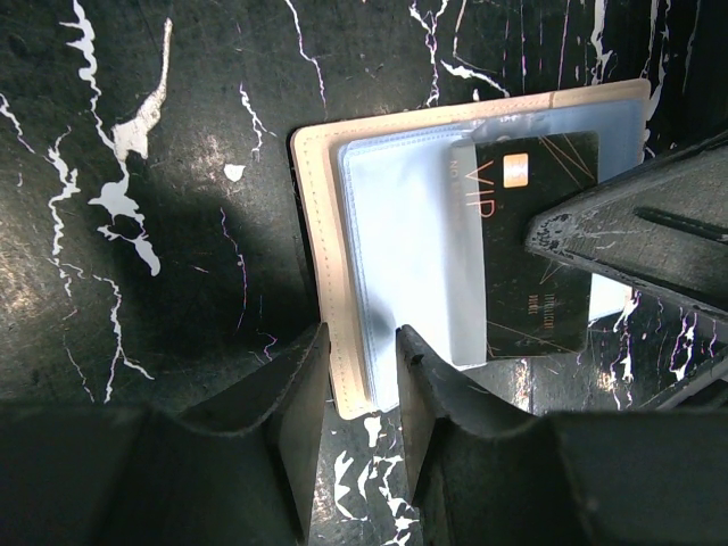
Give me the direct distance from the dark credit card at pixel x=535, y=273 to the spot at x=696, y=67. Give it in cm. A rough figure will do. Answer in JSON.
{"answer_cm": 15}
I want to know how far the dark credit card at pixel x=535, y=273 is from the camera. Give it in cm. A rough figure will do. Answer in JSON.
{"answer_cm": 16}
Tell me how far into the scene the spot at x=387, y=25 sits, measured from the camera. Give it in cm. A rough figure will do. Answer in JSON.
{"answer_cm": 13}
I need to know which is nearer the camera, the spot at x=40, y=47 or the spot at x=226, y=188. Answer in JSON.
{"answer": "spot at x=40, y=47"}
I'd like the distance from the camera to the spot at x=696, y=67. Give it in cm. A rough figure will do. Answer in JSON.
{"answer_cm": 21}
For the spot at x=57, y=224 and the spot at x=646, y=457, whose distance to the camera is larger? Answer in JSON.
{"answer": "spot at x=57, y=224"}
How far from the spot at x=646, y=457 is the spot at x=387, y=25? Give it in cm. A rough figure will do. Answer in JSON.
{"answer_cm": 14}
